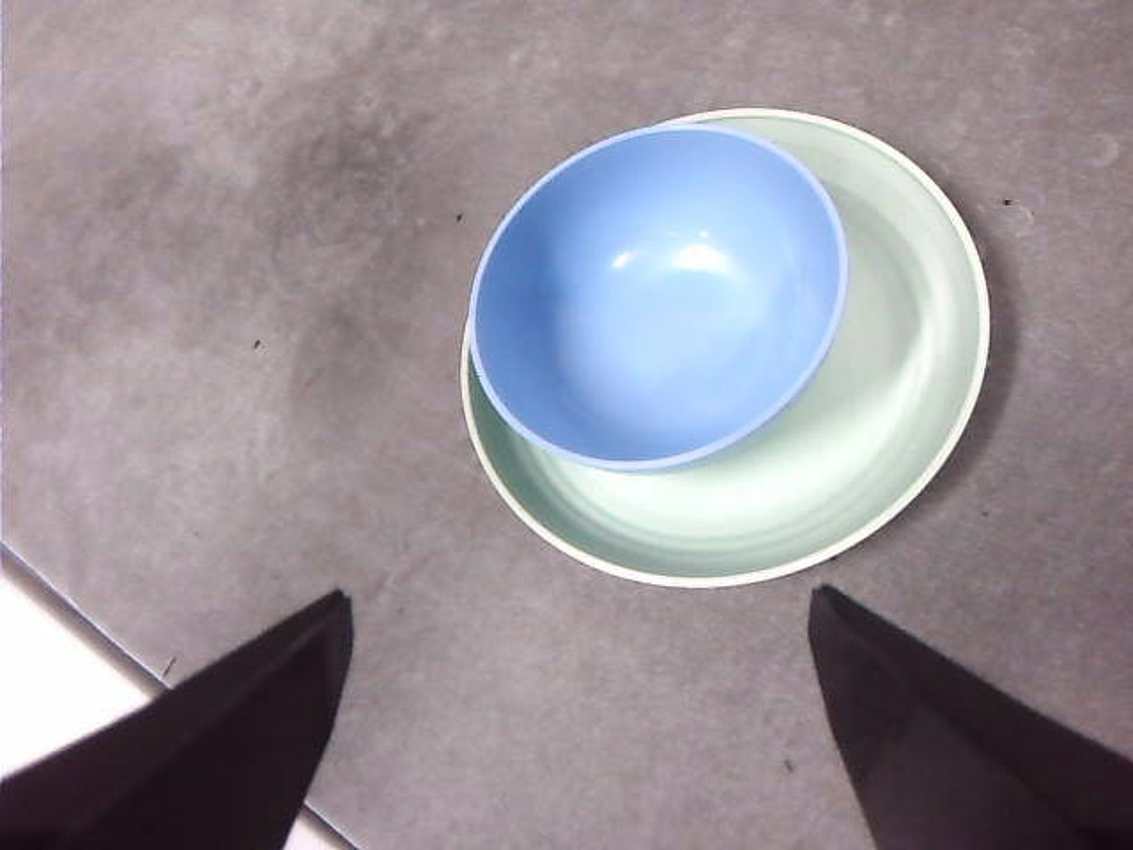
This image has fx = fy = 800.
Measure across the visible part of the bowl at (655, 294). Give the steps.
True span ≈ 13.7 cm
Edges: (521, 433), (795, 159)
Apparent span = √((795 - 521)² + (433 - 159)²) = 387 px
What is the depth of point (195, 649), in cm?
35.1
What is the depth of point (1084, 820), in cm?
6.6
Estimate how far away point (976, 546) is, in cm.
27.4
